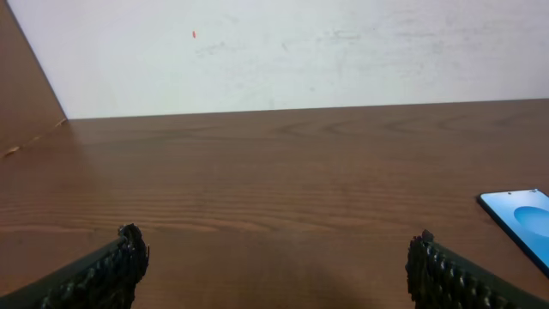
how far do I still have to push forward to be even with the phone

Estimated 18.4 centimetres.

Is it a move to the right to line the TCP up with the phone?

yes

